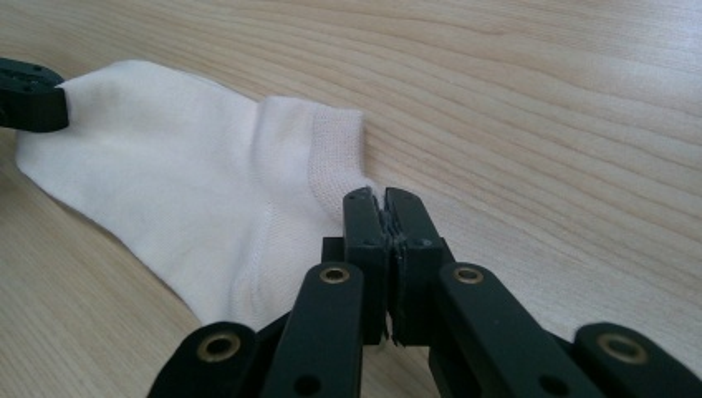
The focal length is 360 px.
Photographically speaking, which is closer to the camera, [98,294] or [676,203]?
[676,203]

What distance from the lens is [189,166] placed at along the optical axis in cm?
15.3

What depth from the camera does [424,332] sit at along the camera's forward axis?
7.7 centimetres

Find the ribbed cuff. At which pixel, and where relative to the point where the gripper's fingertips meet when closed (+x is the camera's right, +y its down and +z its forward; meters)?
(335, 153), offset (-0.014, -0.021, 0.003)

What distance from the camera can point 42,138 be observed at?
17.2 cm

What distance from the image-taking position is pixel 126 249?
0.149 m

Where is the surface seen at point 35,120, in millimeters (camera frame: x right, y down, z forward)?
(-143, -36, 162)

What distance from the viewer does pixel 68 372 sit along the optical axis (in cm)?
13.0

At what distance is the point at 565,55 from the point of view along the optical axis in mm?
146

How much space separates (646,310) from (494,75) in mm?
99

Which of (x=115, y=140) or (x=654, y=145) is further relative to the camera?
(x=115, y=140)

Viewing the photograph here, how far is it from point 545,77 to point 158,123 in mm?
172

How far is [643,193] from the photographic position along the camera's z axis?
11.5cm

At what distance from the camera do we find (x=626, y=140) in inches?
4.87

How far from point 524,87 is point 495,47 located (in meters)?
0.025

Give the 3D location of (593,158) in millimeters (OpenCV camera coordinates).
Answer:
(84, -14, 123)

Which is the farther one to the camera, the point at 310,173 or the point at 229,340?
the point at 310,173
